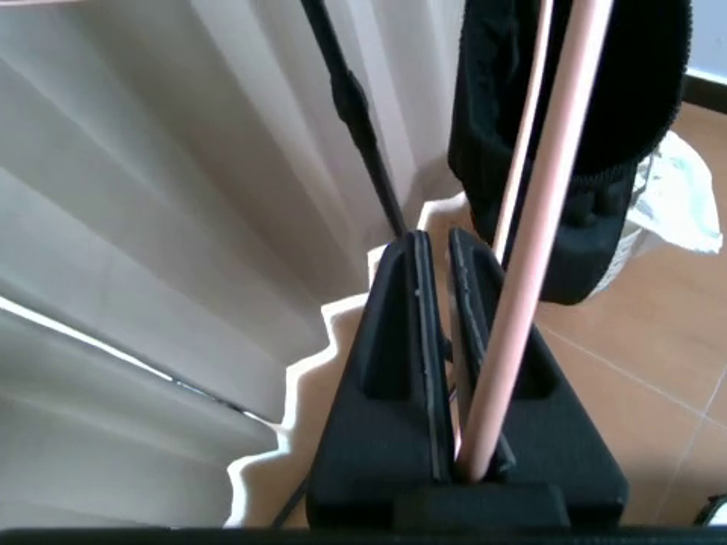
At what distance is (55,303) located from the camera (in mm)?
675

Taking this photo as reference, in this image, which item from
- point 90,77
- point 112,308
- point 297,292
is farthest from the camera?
point 297,292

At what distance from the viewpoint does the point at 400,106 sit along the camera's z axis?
3.393ft

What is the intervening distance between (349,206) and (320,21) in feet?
2.059

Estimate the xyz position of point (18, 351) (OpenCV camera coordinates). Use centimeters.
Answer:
(-44.7, 10.4, 67.0)

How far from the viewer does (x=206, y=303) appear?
0.904 meters

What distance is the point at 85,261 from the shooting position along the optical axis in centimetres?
69.1

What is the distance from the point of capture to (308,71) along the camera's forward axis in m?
0.820

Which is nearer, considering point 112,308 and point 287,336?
point 112,308

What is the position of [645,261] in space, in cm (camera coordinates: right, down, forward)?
(71.2, -2.9, 118.7)

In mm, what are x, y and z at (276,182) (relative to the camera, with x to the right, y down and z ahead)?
(-149, -156, 868)

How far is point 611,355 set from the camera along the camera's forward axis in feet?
3.617

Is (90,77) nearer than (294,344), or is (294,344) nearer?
(90,77)

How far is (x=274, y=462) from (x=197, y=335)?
46.2cm

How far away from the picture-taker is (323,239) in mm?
1043

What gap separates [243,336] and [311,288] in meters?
0.182

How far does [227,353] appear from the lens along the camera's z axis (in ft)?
3.290

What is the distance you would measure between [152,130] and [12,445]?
475 mm

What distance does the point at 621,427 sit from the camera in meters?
1.023

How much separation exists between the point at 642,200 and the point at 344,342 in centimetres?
78.8

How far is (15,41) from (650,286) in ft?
4.127

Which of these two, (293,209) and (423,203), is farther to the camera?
(423,203)

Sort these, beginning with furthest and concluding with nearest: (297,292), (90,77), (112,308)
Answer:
(297,292) → (112,308) → (90,77)
